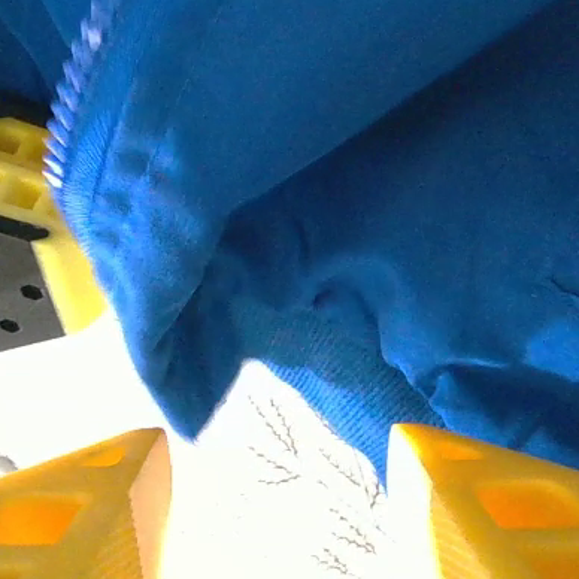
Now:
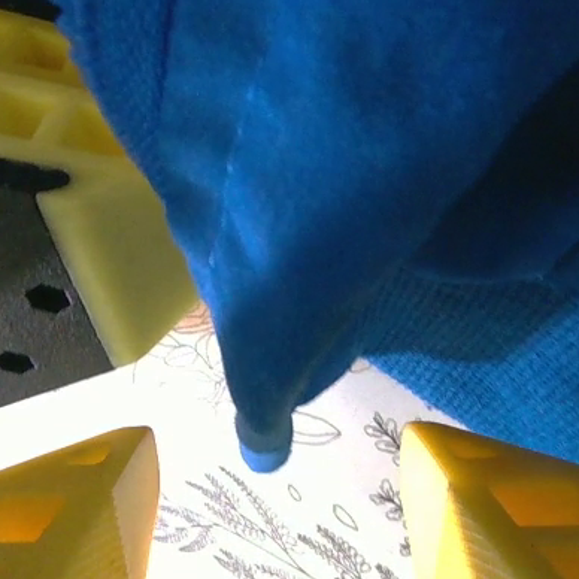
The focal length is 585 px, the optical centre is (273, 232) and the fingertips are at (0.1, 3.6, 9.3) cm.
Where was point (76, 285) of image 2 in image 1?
[48, 287]
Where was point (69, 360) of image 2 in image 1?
[40, 327]
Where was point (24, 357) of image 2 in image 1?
[15, 323]
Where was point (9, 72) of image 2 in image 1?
[23, 167]
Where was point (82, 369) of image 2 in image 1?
[47, 333]
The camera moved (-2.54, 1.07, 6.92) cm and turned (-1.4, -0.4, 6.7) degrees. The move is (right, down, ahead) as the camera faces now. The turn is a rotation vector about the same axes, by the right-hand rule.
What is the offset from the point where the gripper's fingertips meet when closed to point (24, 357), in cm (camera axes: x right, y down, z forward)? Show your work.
Match in image 1: (15, 323)
Lens distortion: too large to triangulate
Depth ≈ 9.2 cm
Right of the camera = (x − centre x) × depth / focal length = (24 − 273) × 9.2 / 585 = -3.9 cm
Down from the camera = (y − centre y) × depth / focal length = (357 − 232) × 9.2 / 585 = 2.0 cm
Offset = (right, down, depth) − fingertips = (-3.9, 2.0, 9.2) − (0.1, 3.6, 9.3) = (-4.0, -1.6, -0.1) cm
Is that point where the fingertips would close? maybe
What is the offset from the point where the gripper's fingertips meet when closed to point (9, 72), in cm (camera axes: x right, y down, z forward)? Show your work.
Match in image 1: (23, 167)
Lens distortion: small
Without the rotation = (23, 167) rotated by (1.4, 0.4, -6.7) degrees = (21, 182)
Parallax in y = 182 − 72 = 110 px
Pixels from centre = 182 − 232 = -50 px
Depth = (focal length × move down − pixels from centre × move ahead) / parallax = (585 × 1.07 − (-50) × 6.92) / 110 = (625.95 − (-346)) / 110 = 971.95 / 110 = 8.8 cm
Right of the camera = (x − centre x) × depth / focal length = (9 − 273) × 8.8 / 585 = -4.0 cm
Down from the camera = (y − centre y) × depth / focal length = (72 − 232) × 8.8 / 585 = -2.4 cm
Offset = (right, down, depth) − fingertips = (-4.0, -2.4, 8.8) − (0.1, 3.6, 9.3) = (-4.1, -6.0, -0.5) cm
Is that point where the fingertips would close? no
